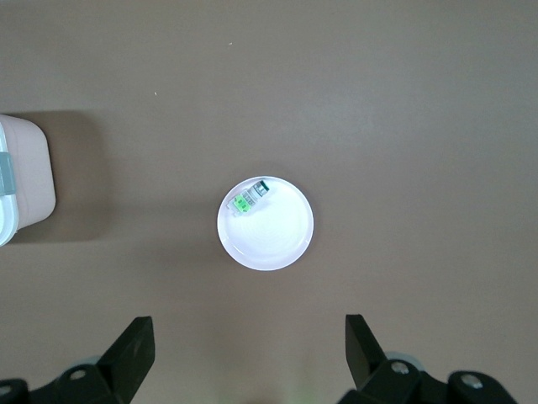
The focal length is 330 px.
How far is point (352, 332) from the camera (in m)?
0.135
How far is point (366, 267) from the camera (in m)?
0.648
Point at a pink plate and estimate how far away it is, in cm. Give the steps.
Pixel: (282, 244)
Opposite edges: (217, 223), (313, 223)
Size in the image = 313 - 217 = 96 px
Actual size ≈ 18.6 cm
Depth = focal length * actual size / size in the image = 330 * 18.6 / 96 = 63.9 cm
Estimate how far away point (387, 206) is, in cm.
62.9
